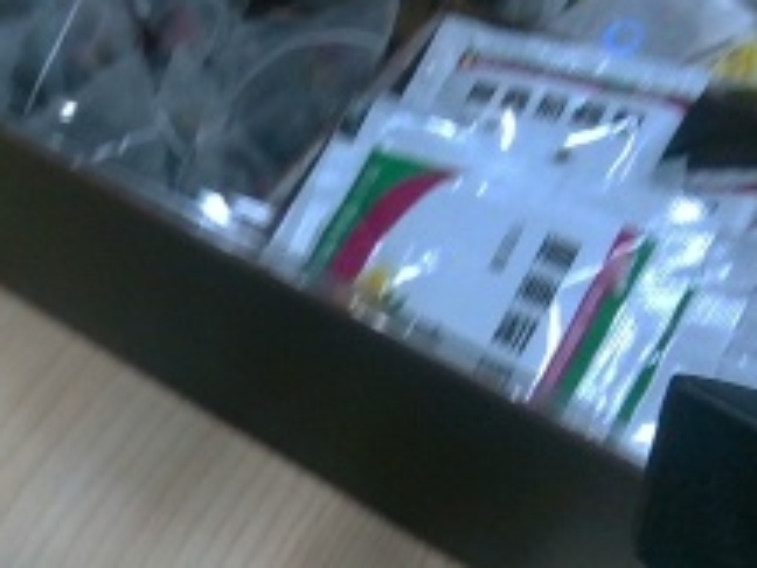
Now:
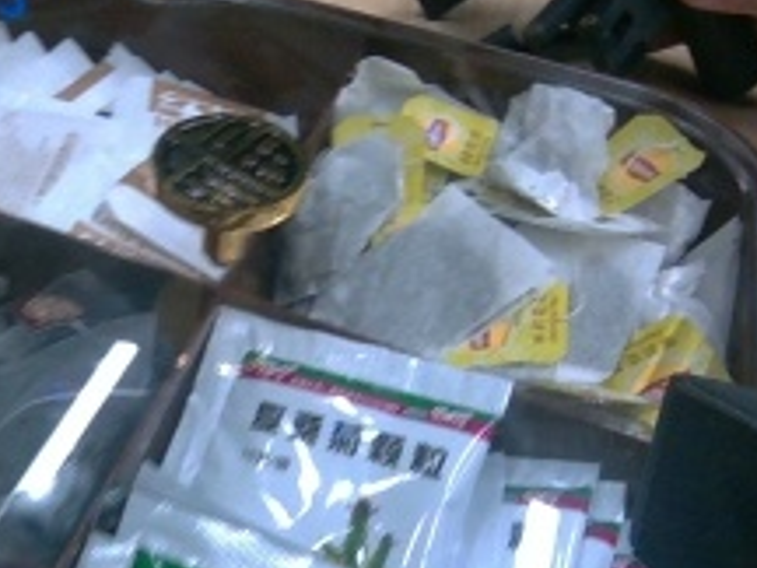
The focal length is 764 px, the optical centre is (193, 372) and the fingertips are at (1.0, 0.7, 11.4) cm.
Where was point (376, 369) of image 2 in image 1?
[583, 63]
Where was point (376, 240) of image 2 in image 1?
out of view
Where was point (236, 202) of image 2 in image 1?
out of view
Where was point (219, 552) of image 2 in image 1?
[444, 149]
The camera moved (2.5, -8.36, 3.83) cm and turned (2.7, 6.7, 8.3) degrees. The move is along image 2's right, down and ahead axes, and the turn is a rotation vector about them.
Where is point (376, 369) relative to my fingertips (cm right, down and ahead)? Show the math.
In image 1: (583, 63)
Lens distortion: small
With the camera's turn undone = (583, 63) rotated by (-2.7, -6.7, -8.3) degrees = (429, 74)
Parallax in y = 74 - 369 = -295 px
Pixels from centre = 74 - 372 = -298 px
Depth = (focal length · move down - pixels from centre · move ahead) / parallax = (764 · (-8.36) - (-298) · 3.83) / (-295) = (-6387.04 - (-1141.34)) / (-295) = -5245.7 / (-295) = 17.8 cm
Right of the camera = (x - centre x) · depth / focal length = (376 - 193) · 17.8 / 764 = 4.3 cm
Down from the camera = (y - centre y) · depth / focal length = (369 - 372) · 17.8 / 764 = -0.1 cm
From the fingertips = (right, down, depth) - fingertips = (4.3, -0.1, 17.8) - (1.0, 0.7, 11.4) = (3.3, -0.8, 6.4) cm
Between the fingers? no
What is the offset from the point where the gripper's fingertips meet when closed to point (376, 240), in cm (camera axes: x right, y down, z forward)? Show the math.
In image 1: out of view, so can't triangulate
Depth ≈ 21.6 cm
Right of the camera = (x - centre x) · depth / focal length = (376 - 193) · 21.6 / 764 = 5.2 cm
Down from the camera = (y - centre y) · depth / focal length = (240 - 372) · 21.6 / 764 = -3.7 cm
From the fingertips = (right, down, depth) - fingertips = (5.2, -3.7, 21.6) - (1.0, 0.7, 11.4) = (4.2, -4.4, 10.2) cm
Between the fingers? no
